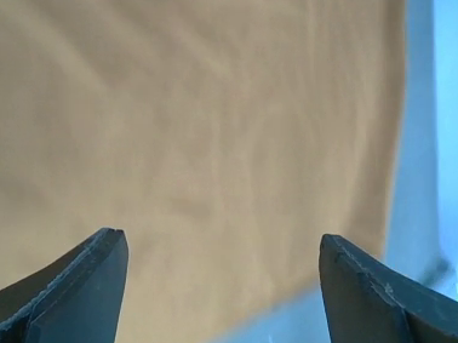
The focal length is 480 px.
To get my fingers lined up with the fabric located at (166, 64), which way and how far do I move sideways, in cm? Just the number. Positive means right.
-3.6
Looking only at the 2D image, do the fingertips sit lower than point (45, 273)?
no
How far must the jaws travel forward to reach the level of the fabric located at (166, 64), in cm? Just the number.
16.7
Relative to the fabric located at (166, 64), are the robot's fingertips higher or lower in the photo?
lower
